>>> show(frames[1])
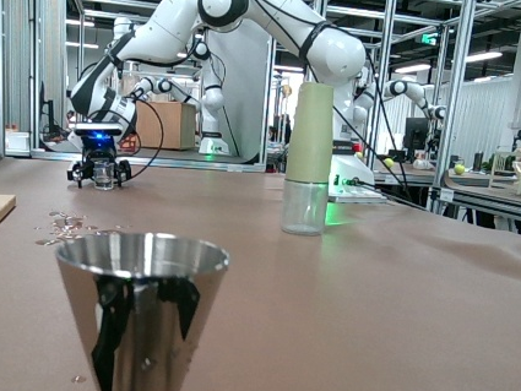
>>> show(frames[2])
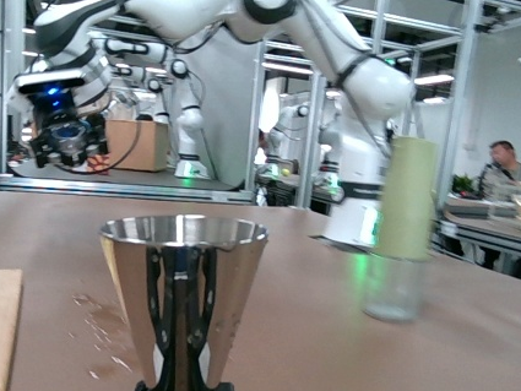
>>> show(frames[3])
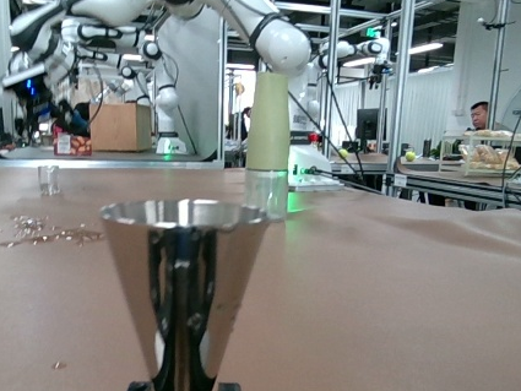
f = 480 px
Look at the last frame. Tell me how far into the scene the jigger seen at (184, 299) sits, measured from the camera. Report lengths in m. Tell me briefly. Close to 0.11m.
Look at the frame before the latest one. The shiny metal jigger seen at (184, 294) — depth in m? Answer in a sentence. Its depth is about 0.11m.
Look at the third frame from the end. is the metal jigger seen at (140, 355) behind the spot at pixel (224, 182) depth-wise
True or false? False
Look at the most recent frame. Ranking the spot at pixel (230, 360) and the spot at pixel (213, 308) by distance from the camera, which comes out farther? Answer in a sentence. The spot at pixel (230, 360) sits farther back.
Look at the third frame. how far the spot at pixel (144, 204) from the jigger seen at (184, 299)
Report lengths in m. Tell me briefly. Straight line: 0.04m.
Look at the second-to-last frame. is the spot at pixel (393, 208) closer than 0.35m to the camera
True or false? False
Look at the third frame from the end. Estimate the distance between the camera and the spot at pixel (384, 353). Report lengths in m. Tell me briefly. About 0.35m from the camera.
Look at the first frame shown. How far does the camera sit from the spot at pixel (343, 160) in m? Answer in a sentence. I'd say 1.24m.
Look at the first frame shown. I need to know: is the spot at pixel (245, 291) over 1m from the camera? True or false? False
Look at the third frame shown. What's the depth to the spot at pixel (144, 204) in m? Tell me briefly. 0.14m.
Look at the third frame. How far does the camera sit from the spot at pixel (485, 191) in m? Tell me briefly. Close to 1.68m.
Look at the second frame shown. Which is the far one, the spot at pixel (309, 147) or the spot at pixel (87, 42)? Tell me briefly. The spot at pixel (309, 147).
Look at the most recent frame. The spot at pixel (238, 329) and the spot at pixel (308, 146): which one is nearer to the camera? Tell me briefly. The spot at pixel (238, 329), I think.
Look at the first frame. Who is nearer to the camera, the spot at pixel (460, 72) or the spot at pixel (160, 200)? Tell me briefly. The spot at pixel (160, 200).
